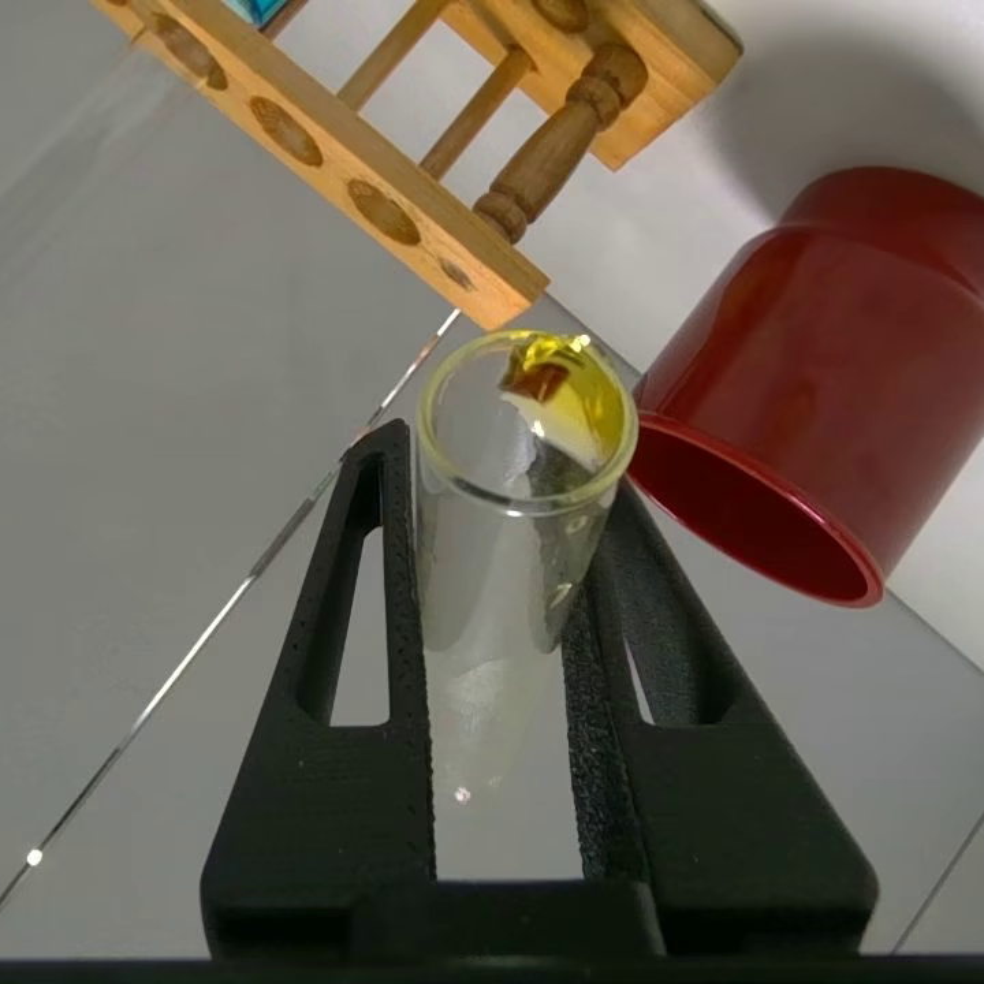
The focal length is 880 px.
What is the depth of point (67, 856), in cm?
42.0
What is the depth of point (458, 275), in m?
0.220
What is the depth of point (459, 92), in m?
0.329
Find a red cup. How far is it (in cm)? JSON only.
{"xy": [826, 387], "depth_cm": 20.1}
